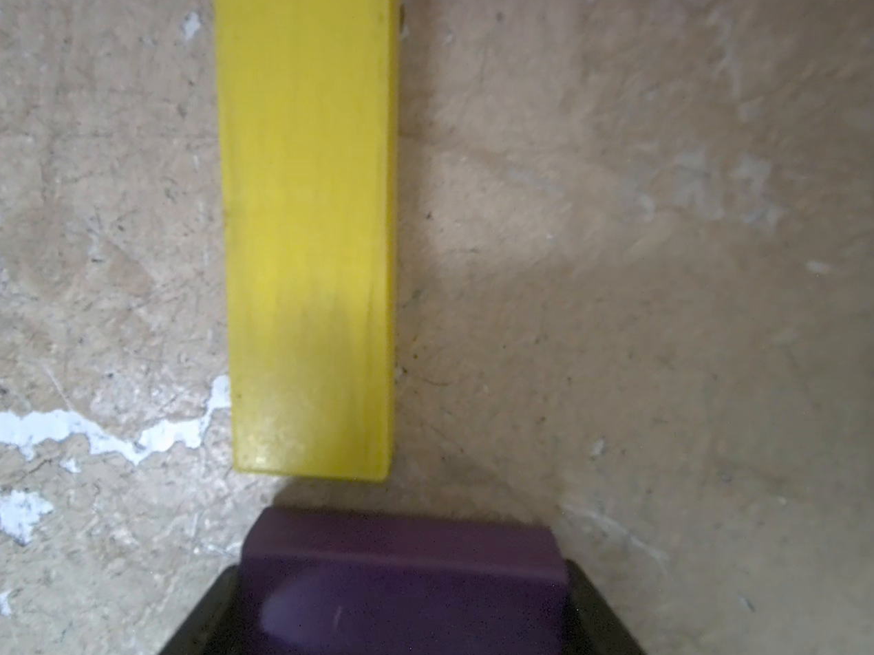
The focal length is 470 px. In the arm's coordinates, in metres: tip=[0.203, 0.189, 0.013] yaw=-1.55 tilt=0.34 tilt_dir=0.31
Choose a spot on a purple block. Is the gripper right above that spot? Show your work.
Purple block: pixel (404, 601)
Spot straight below the gripper: (395, 591)
Gap right in the picture ≈ 0.003 m
Gap up in the picture ≈ 0.006 m, ignoring height (the point only appears below the landing spot because of the viewpoint)
Picture right, in the arm's axes = (cos(yaw), sin(yaw)) = (cos(-1.55), sin(-1.55)) = (0.021, -1.000)
Picture up, in the arm's axes = (-sin(yaw), cos(yaw)) = (1.000, 0.021)
Move = gap right × picture right + gap up × picture up = 0.003 × (0.021, -1.000) + 0.006 × (1.000, 0.021) = (0.006, -0.003) m
Target = tip + move = (0.203, 0.189) + (0.006, -0.003) = (0.209, 0.186) m
Length of the move = √(0.006² + (-0.003)²) = 0.007 m
Lined up (within 0.02 m)? 0.007 < 0.02, so yes
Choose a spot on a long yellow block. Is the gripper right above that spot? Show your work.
Long yellow block: pixel (307, 201)
Spot straight below the gripper: (395, 591)
Gap right in the picture ≈ -0.013 m
Gap up in the picture ≈ 0.072 m
Picture right, in the arm's axes = (cos(yaw), sin(yaw)) = (cos(-1.55), sin(-1.55)) = (0.021, -1.000)
Picture up, in the arm's axes = (-sin(yaw), cos(yaw)) = (1.000, 0.021)
Move = gap right × picture right + gap up × picture up = -0.013 × (0.021, -1.000) + 0.072 × (1.000, 0.021) = (0.072, 0.015) m
Target = tip + move = (0.203, 0.189) + (0.072, 0.015) = (0.275, 0.204) m
Length of the move = √(0.072² + 0.015²) = 0.074 m
Lined up (within 0.02 m)? 0.074 ≥ 0.02, so no
